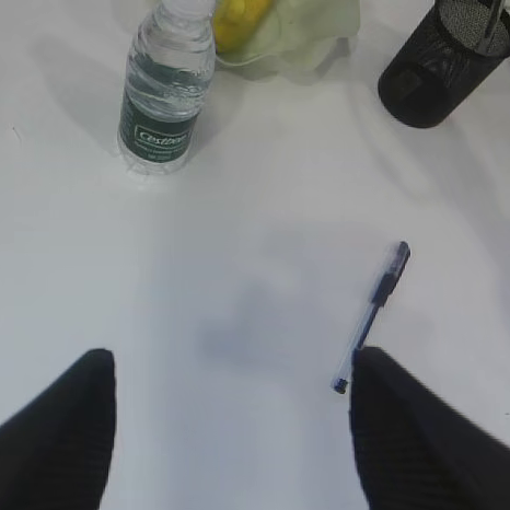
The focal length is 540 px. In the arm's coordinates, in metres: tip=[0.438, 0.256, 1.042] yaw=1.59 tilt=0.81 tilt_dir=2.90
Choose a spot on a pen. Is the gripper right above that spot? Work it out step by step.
Pen: pixel (389, 281)
Spot straight below the gripper: (120, 446)
Offset right in the picture ≈ 0.211 m
Offset up in the picture ≈ 0.134 m
Picture right, in the arm's axes = (cos(yaw), sin(yaw)) = (cos(1.59), sin(1.59)) = (-0.019, 1.000)
Picture up, in the arm's axes = (-sin(yaw), cos(yaw)) = (-1.000, -0.019)
Move = offset right × picture right + offset up × picture up = 0.211 × (-0.019, 1.000) + 0.134 × (-1.000, -0.019) = (-0.138, 0.208) m
Target = tip + move = (0.438, 0.256) + (-0.138, 0.208) = (0.300, 0.464) m
Length of the move = √((-0.138)² + 0.208²) = 0.250 m
Lined up (within 0.02 m)? 0.250 ≥ 0.02, so no
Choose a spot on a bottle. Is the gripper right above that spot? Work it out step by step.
Bottle: pixel (172, 54)
Spot straight below the gripper: (120, 446)
Offset right in the picture ≈ 0.000 m
Offset up in the picture ≈ 0.222 m
Picture right, in the arm's axes = (cos(yaw), sin(yaw)) = (cos(1.59), sin(1.59)) = (-0.019, 1.000)
Picture up, in the arm's axes = (-sin(yaw), cos(yaw)) = (-1.000, -0.019)
Move = offset right × picture right + offset up × picture up = 0.000 × (-0.019, 1.000) + 0.222 × (-1.000, -0.019) = (-0.222, -0.004) m
Target = tip + move = (0.438, 0.256) + (-0.222, -0.004) = (0.216, 0.252) m
Length of the move = √((-0.222)² + (-0.004)²) = 0.222 m
Lined up (within 0.02 m)? 0.222 ≥ 0.02, so no
